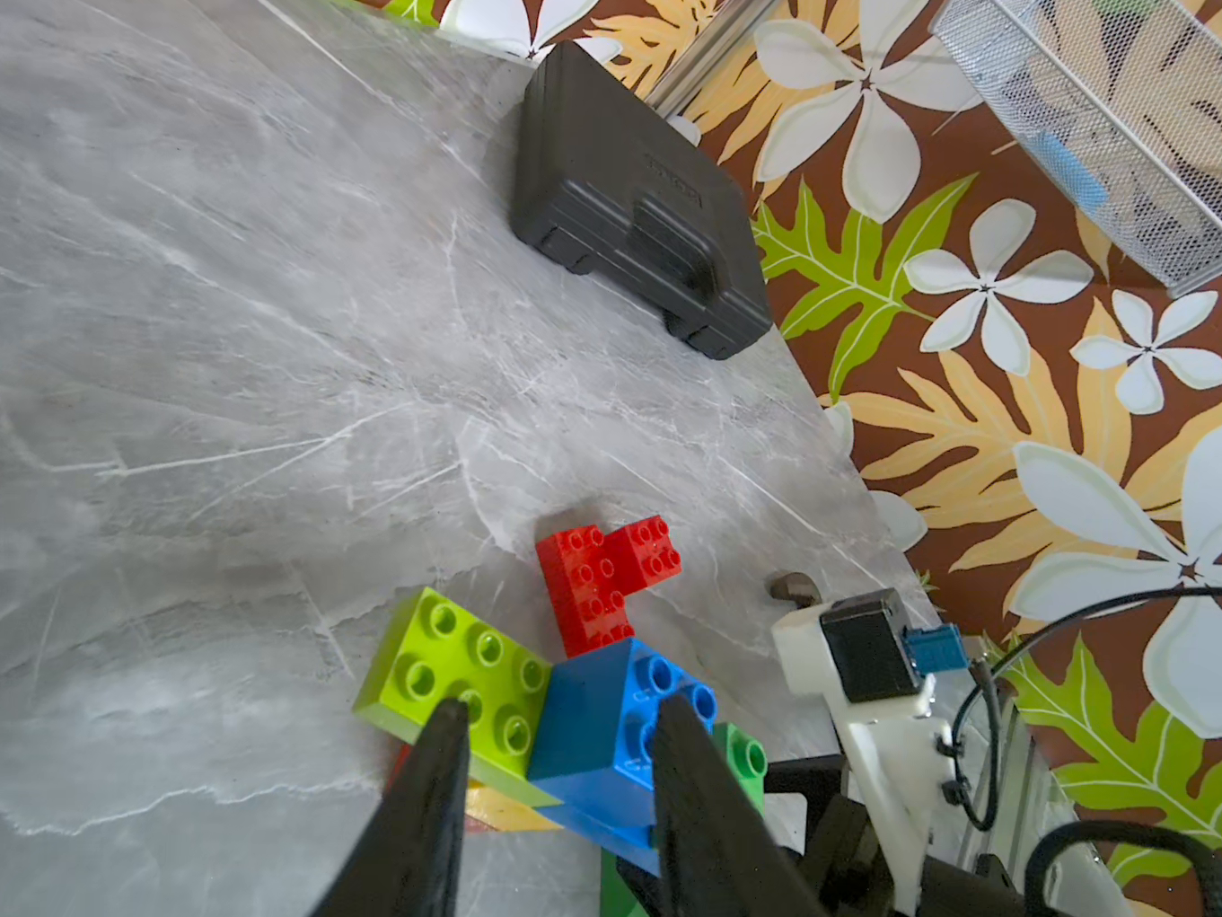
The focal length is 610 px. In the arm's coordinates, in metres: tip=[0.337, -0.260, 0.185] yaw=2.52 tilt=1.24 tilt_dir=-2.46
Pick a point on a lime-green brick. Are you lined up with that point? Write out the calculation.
Lime-green brick: at (441, 656)
Going straight down, the gripper lands at: (248, 827)
Error right in the picture ≈ 0.014 m
Error up in the picture ≈ 0.031 m
Picture right, in the arm's axes = (cos(yaw), sin(yaw)) = (cos(2.52), sin(2.52)) = (-0.813, 0.582)
Picture up, in the arm's axes = (-sin(yaw), cos(yaw)) = (-0.582, -0.813)
Move = error right · picture right + error up · picture up = 0.014 · (-0.813, 0.582) + 0.031 · (-0.582, -0.813) = (-0.029, -0.017) m
Goal = tip + move = (0.337, -0.260) + (-0.029, -0.017) = (0.308, -0.277) m
Distance to move = √((-0.029)² + (-0.017)²) = 0.034 m
Lined up (within 0.02 m)? 0.034 ≥ 0.02, so no
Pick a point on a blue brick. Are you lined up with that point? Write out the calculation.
Blue brick: at (591, 765)
Going straight down, the gripper lands at: (248, 827)
Error right in the picture ≈ 0.047 m
Error up in the picture ≈ 0.007 m
Picture right, in the arm's axes = (cos(yaw), sin(yaw)) = (cos(2.52), sin(2.52)) = (-0.813, 0.582)
Picture up, in the arm's axes = (-sin(yaw), cos(yaw)) = (-0.582, -0.813)
Move = error right · picture right + error up · picture up = 0.047 · (-0.813, 0.582) + 0.007 · (-0.582, -0.813) = (-0.042, 0.022) m
Goal = tip + move = (0.337, -0.260) + (-0.042, 0.022) = (0.295, -0.238) m
Distance to move = √((-0.042)² + 0.022²) = 0.047 m
Lined up (within 0.02 m)? 0.047 ≥ 0.02, so no
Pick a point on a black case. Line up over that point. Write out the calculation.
Black case: at (627, 207)
Going straight down, the gripper lands at: (248, 827)
Error right in the picture ≈ 0.129 m
Error up in the picture ≈ 0.342 m
Picture right, in the arm's axes = (cos(yaw), sin(yaw)) = (cos(2.52), sin(2.52)) = (-0.813, 0.582)
Picture up, in the arm's axes = (-sin(yaw), cos(yaw)) = (-0.582, -0.813)
Move = error right · picture right + error up · picture up = 0.129 · (-0.813, 0.582) + 0.342 · (-0.582, -0.813) = (-0.304, -0.203) m
Goal = tip + move = (0.337, -0.260) + (-0.304, -0.203) = (0.033, -0.463) m
Distance to move = √((-0.304)² + (-0.203)²) = 0.366 m
Lined up before moving (within 0.02 m)? 0.366 ≥ 0.02, so no
